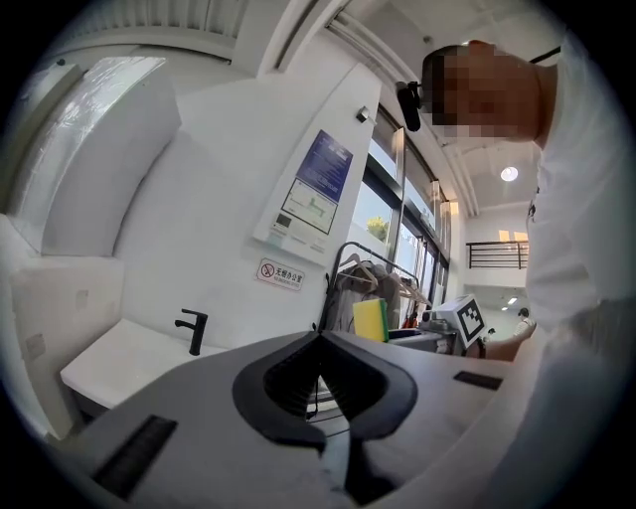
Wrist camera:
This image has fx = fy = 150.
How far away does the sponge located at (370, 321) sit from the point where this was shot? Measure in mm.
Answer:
Somewhere near 197 mm.
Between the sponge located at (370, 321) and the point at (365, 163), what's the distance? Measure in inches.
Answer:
Close to 49.4 in.
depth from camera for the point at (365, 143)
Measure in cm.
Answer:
Estimated at 111.5 cm.
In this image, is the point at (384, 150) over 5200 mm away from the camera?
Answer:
No.
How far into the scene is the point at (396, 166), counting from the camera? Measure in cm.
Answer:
Depth: 213.9 cm.
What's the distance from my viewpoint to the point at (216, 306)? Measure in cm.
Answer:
The depth is 58.4 cm.
